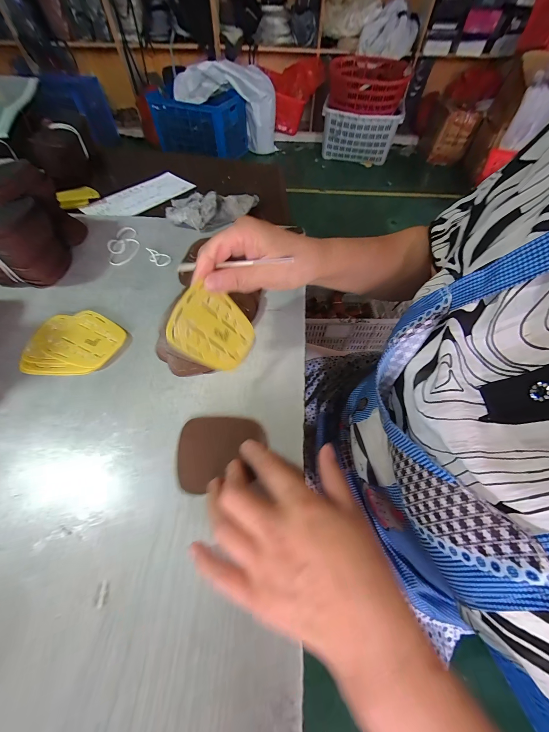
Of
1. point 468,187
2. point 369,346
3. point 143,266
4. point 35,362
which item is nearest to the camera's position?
point 35,362

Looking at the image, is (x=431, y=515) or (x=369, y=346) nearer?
(x=431, y=515)

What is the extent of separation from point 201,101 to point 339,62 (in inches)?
39.58

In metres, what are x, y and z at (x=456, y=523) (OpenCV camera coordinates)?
(0.122, 0.106, 0.175)

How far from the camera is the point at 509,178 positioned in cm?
21.2

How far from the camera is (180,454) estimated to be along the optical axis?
0.843 feet

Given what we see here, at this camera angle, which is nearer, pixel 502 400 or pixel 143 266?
pixel 502 400

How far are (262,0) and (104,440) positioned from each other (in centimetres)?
272.5

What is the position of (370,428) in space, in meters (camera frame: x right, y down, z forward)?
(0.112, 0.074, 0.305)

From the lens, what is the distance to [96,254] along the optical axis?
1.348 ft

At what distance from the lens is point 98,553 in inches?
8.31

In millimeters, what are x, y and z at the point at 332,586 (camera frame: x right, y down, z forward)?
(36, 137, 162)

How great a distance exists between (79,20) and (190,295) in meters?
2.589

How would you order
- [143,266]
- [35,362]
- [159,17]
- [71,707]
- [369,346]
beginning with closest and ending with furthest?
[71,707] → [35,362] → [143,266] → [369,346] → [159,17]

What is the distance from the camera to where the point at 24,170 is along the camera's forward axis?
0.337 m

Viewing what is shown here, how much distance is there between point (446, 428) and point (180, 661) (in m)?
0.242

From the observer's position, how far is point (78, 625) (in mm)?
189

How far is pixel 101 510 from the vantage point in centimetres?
22.8

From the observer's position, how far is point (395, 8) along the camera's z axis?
5.296 feet

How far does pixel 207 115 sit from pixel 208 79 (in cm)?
18.3

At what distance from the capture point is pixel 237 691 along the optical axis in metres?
0.172

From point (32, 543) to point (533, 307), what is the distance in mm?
412
